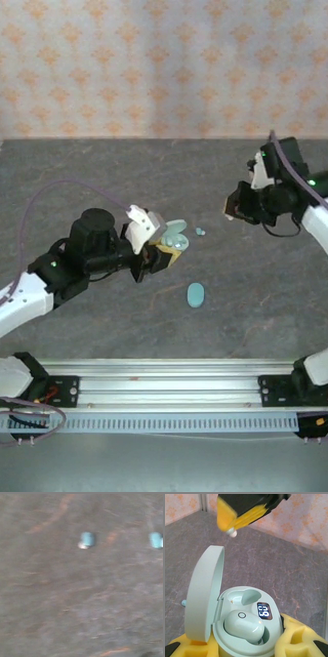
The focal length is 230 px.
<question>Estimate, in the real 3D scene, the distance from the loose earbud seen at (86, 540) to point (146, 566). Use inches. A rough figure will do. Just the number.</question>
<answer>4</answer>
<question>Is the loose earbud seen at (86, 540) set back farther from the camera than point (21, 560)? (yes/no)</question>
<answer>no</answer>
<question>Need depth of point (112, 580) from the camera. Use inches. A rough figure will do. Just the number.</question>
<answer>14</answer>
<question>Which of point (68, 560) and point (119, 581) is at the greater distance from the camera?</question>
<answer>point (68, 560)</answer>
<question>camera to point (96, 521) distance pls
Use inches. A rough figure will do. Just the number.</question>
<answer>14</answer>
